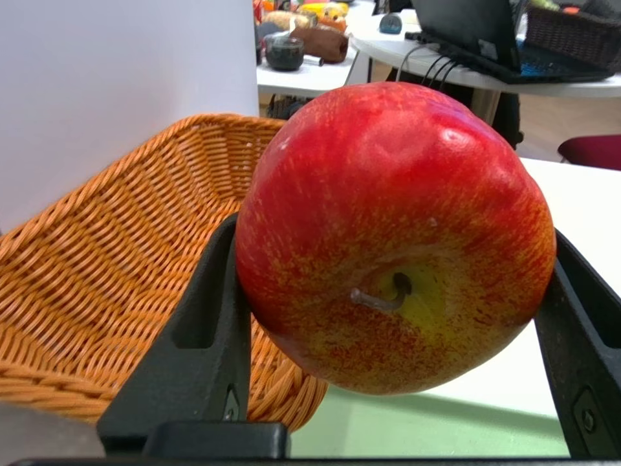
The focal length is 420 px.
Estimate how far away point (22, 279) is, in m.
0.23
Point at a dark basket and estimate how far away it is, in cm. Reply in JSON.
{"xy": [612, 44], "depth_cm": 83.2}
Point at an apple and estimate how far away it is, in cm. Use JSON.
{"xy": [396, 240], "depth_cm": 8.1}
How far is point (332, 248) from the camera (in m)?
0.08
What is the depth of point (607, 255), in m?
0.40
